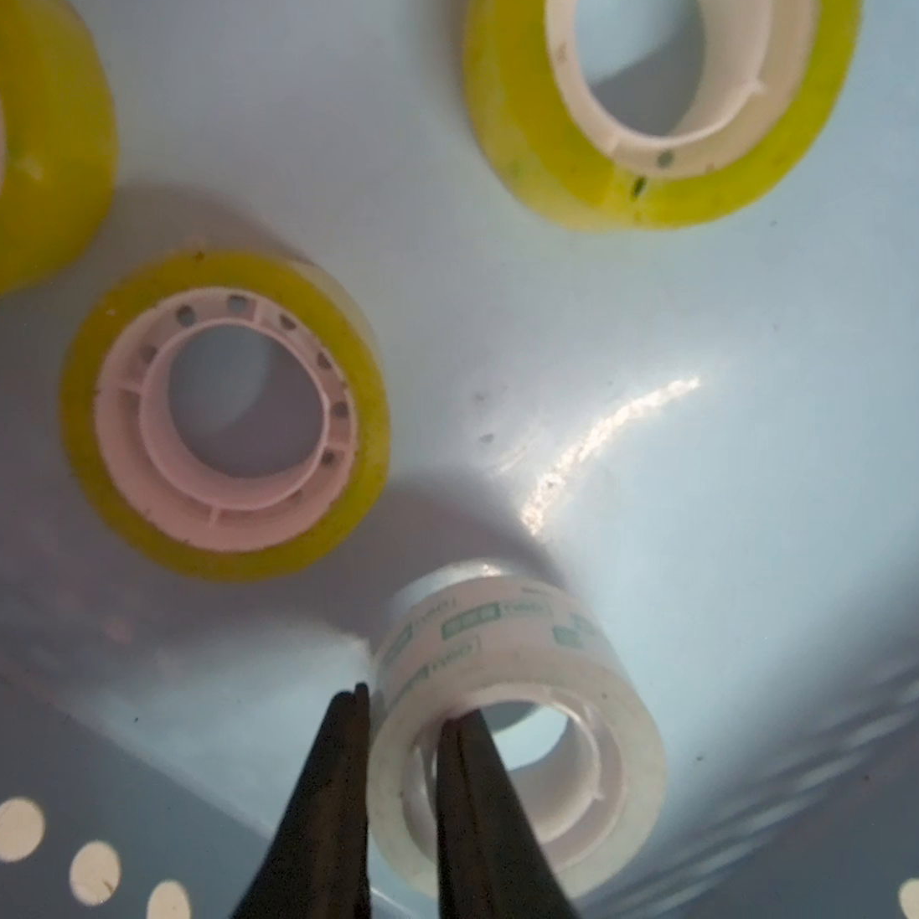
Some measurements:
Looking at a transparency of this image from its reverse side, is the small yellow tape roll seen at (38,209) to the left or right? Right.
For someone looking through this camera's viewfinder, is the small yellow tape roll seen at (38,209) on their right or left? Left.
